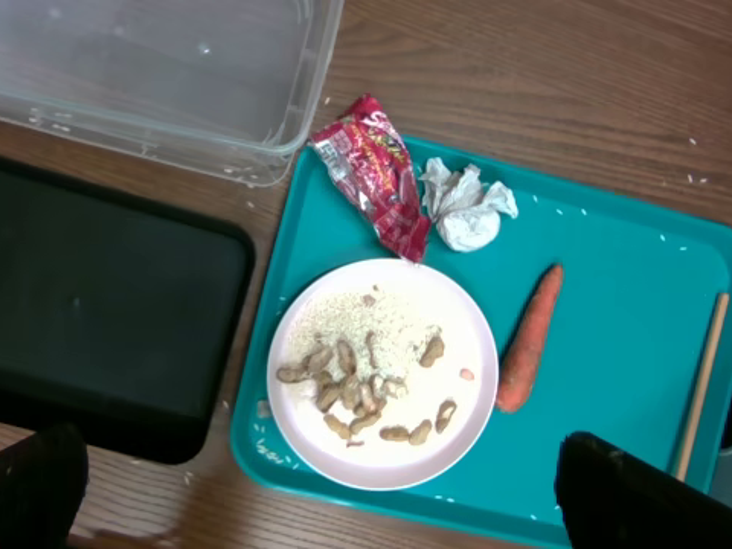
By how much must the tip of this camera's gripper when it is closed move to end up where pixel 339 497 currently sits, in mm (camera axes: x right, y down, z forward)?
(-13, 148, 305)

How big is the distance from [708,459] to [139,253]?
1.682 ft

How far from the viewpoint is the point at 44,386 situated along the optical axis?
1.227 feet

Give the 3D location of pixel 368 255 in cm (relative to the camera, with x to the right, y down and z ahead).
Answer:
(0.1, -1.6, 41.3)

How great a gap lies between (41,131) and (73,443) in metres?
0.38

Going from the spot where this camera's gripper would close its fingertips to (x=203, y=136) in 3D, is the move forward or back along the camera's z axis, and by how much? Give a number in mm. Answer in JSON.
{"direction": "forward", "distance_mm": 202}

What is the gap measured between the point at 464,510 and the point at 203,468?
0.732 ft

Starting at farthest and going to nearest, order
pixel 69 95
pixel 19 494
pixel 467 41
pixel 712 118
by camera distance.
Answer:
pixel 712 118 → pixel 467 41 → pixel 69 95 → pixel 19 494

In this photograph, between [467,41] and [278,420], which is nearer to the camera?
[278,420]

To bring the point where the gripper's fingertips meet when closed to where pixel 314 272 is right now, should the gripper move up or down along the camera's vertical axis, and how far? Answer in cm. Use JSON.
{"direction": "up", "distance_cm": 3.6}

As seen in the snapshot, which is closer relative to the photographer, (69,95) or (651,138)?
(69,95)

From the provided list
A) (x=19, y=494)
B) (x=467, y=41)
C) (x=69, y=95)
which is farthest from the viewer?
(x=467, y=41)

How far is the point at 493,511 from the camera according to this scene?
0.43 meters

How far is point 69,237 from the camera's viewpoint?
0.38 m

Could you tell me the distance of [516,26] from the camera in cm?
43.6

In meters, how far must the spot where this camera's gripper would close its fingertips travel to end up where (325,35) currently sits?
0.29

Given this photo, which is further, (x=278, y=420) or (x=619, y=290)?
(x=619, y=290)

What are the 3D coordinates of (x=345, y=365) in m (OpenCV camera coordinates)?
(-0.017, 0.072, 0.393)

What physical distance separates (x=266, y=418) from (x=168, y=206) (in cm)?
18.9

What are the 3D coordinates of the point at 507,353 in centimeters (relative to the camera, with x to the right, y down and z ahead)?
(11.8, 6.7, 43.2)

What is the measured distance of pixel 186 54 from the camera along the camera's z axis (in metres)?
0.39

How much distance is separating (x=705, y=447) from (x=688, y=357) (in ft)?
0.26

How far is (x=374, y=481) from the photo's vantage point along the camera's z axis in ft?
1.31

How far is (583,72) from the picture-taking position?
17.56 inches

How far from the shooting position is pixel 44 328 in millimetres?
374

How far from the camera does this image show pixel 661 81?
45.7 centimetres

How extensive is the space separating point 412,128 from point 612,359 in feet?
0.87
